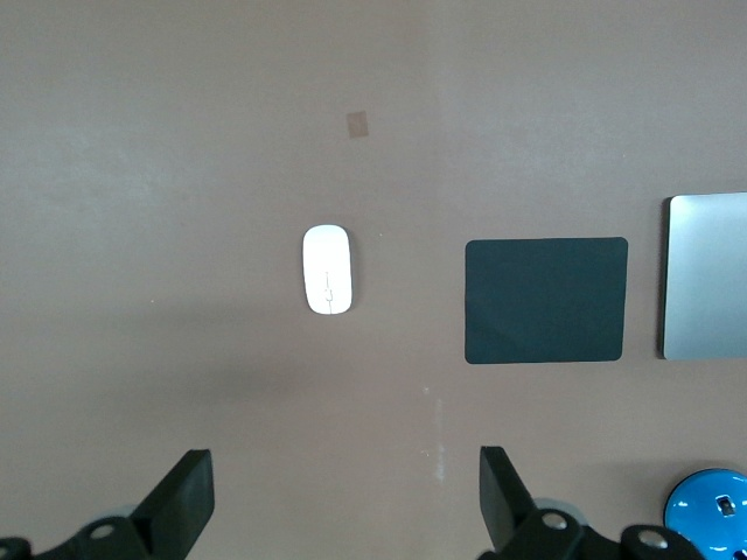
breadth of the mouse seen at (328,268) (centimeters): 5.8
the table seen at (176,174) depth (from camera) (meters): 0.563
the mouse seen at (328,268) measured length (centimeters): 11.1
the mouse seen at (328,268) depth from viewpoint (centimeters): 56.4
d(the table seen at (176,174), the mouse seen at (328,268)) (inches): 8.8
